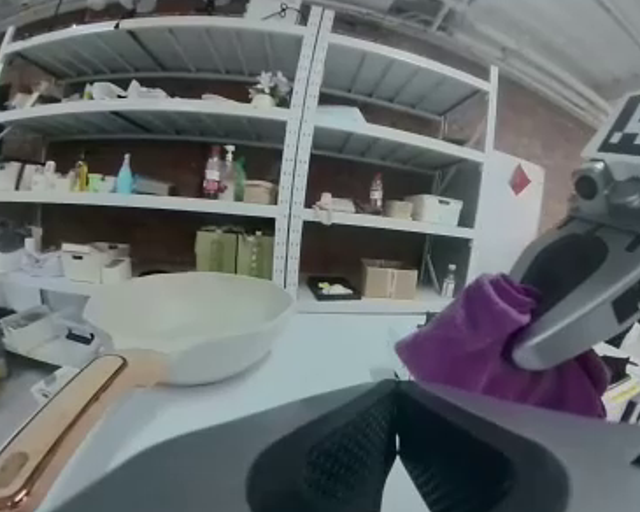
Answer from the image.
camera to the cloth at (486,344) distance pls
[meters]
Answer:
0.11 m
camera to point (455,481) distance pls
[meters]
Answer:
0.06 m
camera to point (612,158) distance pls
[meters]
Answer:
0.09 m
